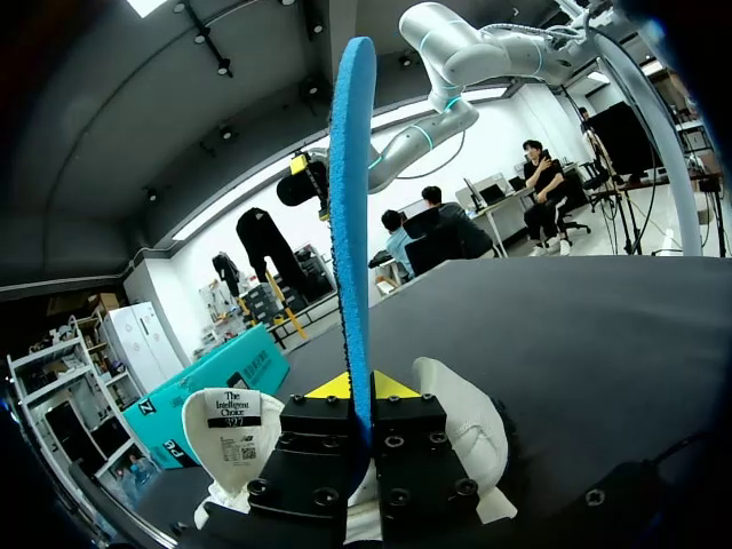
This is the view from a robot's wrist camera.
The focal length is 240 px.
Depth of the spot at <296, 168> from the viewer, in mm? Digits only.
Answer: 340
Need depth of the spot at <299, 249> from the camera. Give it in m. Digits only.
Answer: 2.902
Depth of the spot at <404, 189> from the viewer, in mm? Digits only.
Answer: 3202
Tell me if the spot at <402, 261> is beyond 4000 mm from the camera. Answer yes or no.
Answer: No
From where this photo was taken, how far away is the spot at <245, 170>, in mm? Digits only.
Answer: 2714
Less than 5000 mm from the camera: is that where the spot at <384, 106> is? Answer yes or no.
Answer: Yes
